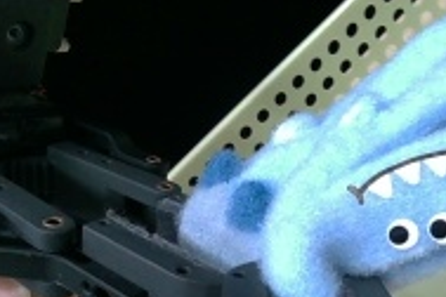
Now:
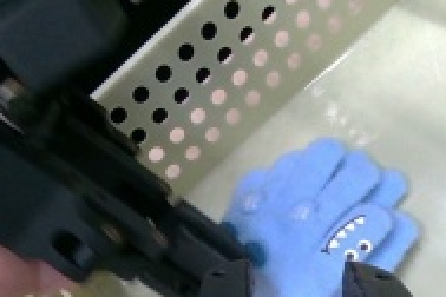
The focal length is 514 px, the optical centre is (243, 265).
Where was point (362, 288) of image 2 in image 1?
on the gripper
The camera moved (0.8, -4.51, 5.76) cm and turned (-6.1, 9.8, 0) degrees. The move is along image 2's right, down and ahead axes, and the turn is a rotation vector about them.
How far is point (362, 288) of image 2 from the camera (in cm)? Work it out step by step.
Same point in image 1: it moves with the camera, so can't triangulate
Estimated depth ≈ 9.1 cm
